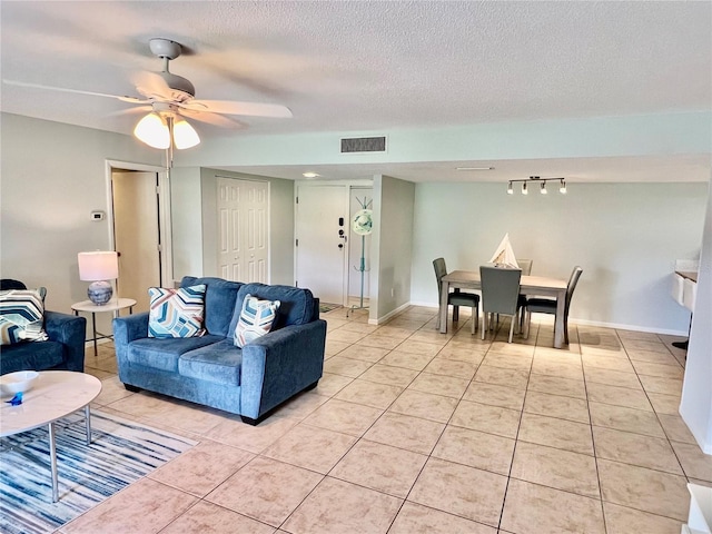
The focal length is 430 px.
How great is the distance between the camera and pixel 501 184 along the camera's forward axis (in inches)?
246

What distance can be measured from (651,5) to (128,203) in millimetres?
5436

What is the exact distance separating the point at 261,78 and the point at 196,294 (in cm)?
184

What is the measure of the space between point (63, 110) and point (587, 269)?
621cm

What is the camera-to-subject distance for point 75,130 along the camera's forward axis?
4.16m

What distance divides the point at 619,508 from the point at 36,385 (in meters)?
3.23

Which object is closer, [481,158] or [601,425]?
[601,425]

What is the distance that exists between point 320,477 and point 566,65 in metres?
2.59

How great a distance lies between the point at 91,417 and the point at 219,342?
0.97 metres

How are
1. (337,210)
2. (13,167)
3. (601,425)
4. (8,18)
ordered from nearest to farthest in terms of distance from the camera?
(8,18) < (601,425) < (13,167) < (337,210)

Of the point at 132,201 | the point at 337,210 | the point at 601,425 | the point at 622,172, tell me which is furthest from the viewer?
the point at 337,210

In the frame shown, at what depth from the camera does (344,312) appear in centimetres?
638

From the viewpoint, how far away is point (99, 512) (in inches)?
80.7

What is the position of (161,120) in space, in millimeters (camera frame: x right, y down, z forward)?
(-1137, -856, 2512)

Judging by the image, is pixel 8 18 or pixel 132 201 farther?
pixel 132 201

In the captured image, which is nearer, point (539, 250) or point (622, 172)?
point (622, 172)

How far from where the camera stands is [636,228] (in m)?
5.58

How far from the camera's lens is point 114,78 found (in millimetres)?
2719

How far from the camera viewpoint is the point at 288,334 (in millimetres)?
3096

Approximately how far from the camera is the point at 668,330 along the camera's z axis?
18.1 ft

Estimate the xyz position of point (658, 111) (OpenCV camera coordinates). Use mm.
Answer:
(2201, -1131, 3127)

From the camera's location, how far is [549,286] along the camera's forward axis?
4.88m

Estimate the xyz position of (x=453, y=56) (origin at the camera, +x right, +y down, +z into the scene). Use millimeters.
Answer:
(502, -1086, 2211)
